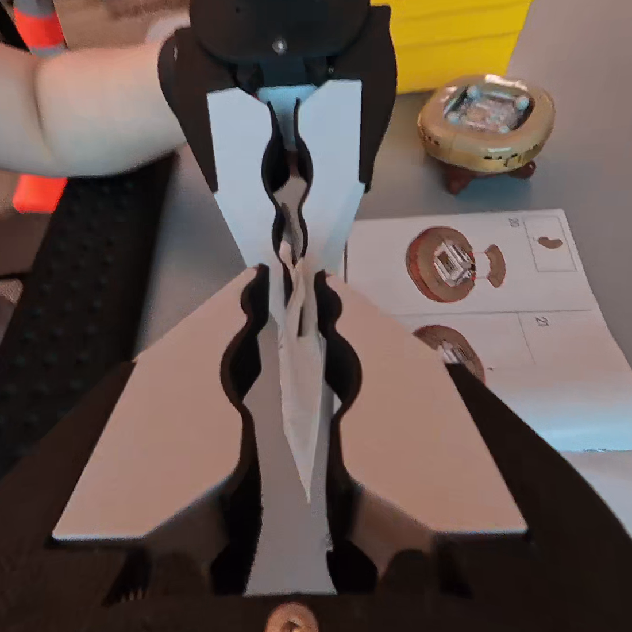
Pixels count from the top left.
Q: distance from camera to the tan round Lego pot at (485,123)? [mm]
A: 367 millimeters
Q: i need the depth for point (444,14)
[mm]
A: 406 millimeters
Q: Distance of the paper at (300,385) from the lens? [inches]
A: 6.8 inches
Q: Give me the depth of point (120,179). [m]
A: 0.413 meters
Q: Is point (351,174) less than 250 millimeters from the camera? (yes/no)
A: yes
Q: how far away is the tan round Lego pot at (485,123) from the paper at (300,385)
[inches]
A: 11.7 inches
